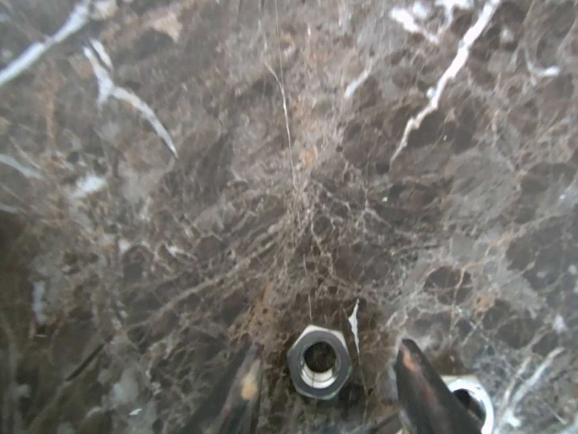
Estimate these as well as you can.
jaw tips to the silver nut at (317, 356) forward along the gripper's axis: 0.7 centimeters
